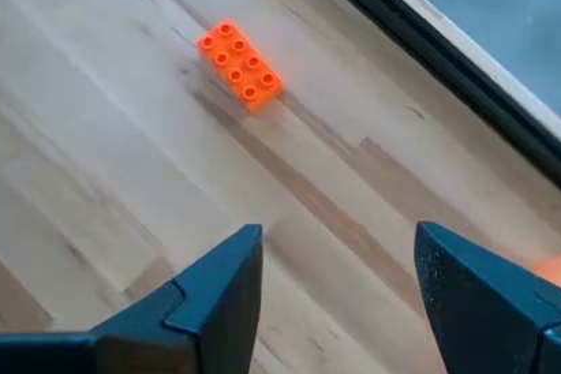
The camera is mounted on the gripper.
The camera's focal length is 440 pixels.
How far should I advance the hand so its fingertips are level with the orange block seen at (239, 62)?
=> 8.9 in
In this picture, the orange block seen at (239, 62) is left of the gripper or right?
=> left
